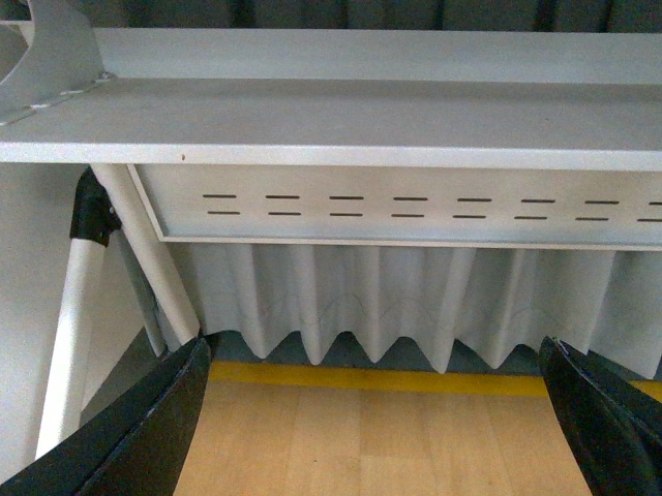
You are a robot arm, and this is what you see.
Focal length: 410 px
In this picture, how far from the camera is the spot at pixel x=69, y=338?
roughly 48.2 cm
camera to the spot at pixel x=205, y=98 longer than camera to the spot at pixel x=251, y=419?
no
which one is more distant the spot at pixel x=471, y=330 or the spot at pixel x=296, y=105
the spot at pixel x=471, y=330
